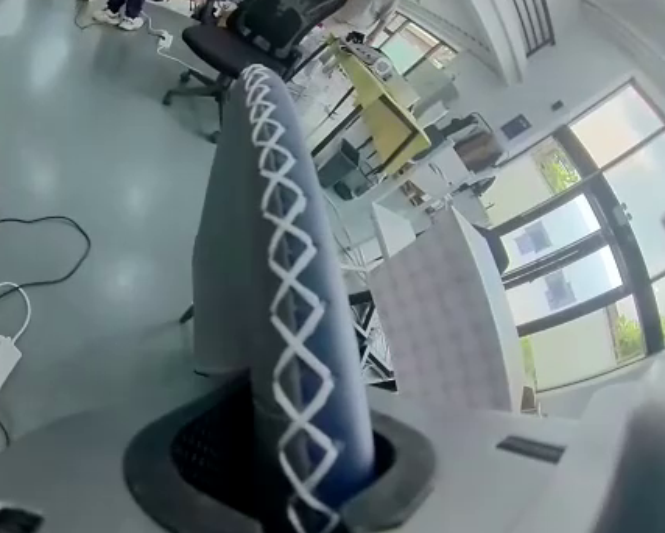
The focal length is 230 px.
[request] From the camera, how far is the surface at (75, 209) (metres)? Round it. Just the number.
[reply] 0.52
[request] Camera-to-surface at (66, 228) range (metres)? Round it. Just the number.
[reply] 0.48
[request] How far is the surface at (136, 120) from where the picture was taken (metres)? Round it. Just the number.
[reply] 0.79
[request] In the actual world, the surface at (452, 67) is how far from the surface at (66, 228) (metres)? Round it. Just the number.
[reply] 6.18
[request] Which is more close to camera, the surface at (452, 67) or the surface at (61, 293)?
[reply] surface at (61, 293)
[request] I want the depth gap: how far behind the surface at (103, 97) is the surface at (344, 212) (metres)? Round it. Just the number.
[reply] 1.11
